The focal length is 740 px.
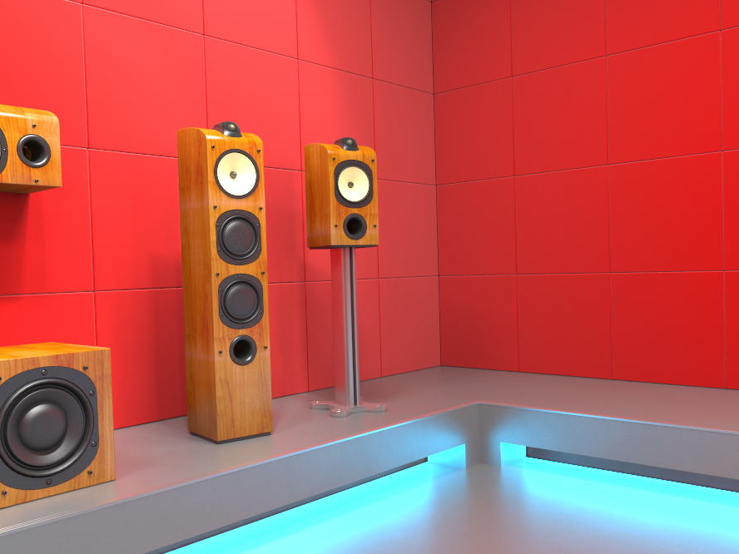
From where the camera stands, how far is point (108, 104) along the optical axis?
2665mm

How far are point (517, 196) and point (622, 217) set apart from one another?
567 mm

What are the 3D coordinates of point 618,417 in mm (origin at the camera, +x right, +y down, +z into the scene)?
(880, 495, 2579)

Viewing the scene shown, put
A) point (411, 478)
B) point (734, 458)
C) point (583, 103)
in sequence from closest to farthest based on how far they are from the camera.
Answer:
1. point (734, 458)
2. point (411, 478)
3. point (583, 103)

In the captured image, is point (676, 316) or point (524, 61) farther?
point (524, 61)

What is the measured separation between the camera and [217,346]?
7.79ft

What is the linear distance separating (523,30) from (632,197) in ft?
3.37

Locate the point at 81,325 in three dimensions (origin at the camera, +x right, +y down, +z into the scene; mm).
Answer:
(-998, 169, 2574)

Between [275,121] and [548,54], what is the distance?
139 cm

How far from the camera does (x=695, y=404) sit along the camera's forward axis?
2.77 metres

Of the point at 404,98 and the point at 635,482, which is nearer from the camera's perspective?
the point at 635,482

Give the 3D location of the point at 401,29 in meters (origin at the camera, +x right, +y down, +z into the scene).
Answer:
(0.17, -1.29, 3.88)

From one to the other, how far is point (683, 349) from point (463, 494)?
1294mm

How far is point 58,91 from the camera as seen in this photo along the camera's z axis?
2532mm

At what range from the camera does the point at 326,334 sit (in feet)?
11.3

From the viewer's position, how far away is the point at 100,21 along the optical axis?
265 cm

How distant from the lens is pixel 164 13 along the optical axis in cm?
284

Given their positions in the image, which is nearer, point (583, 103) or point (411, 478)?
point (411, 478)

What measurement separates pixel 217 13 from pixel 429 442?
1.90 meters

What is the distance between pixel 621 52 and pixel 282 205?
169 cm

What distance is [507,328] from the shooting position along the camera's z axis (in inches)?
149

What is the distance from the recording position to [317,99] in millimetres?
3423

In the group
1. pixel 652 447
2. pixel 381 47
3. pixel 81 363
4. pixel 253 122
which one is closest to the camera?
pixel 81 363
